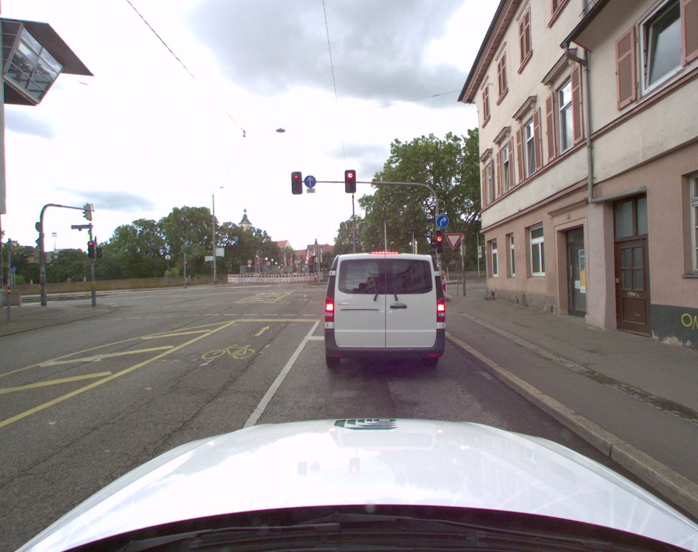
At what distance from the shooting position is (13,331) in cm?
1201

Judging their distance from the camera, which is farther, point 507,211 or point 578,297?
point 507,211

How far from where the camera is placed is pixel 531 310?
41.5ft

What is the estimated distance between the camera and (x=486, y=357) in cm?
627

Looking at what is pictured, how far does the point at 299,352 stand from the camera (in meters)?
7.40

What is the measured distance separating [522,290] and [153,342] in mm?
12325

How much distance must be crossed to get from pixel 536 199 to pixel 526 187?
39.2 inches

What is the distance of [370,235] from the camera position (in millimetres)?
48521

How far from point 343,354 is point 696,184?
7064 millimetres

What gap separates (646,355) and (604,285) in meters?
3.01

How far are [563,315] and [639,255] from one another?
10.9 feet

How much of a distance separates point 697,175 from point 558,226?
4.53 meters

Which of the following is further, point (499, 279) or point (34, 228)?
point (34, 228)

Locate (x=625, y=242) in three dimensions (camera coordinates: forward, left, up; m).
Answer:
(8.47, -6.38, 0.76)

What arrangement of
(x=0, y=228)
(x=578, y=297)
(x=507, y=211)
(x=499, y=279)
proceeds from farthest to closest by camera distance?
(x=0, y=228)
(x=499, y=279)
(x=507, y=211)
(x=578, y=297)

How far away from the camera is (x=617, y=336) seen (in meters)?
7.95

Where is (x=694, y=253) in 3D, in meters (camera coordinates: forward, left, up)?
(6.63, -6.26, 0.41)

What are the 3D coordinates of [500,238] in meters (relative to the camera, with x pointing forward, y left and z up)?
(16.63, -6.77, 1.67)

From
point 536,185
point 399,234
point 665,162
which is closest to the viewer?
point 665,162

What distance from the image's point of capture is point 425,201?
44742 mm

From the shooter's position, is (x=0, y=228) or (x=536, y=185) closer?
(x=536, y=185)

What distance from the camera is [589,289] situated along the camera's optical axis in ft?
31.0

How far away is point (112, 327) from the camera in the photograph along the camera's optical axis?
11.4 m
